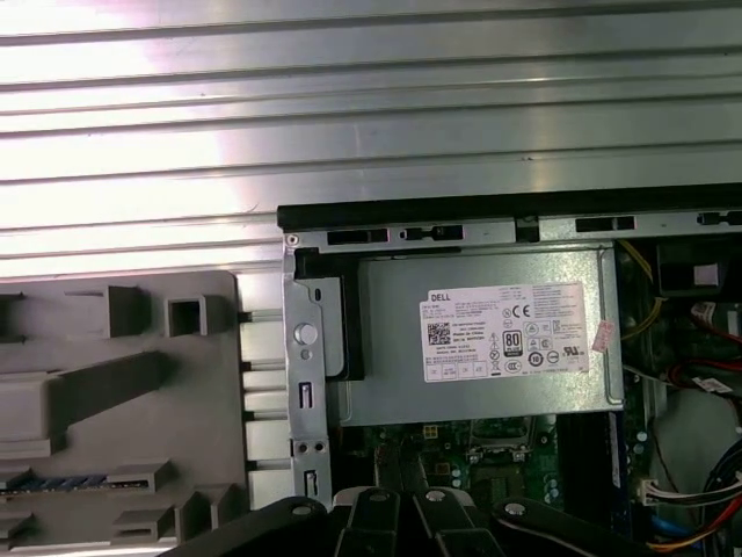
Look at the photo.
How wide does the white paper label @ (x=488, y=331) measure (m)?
0.042 m
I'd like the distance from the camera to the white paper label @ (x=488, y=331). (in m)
0.214 m
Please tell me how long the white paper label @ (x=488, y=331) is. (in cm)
7.6 cm
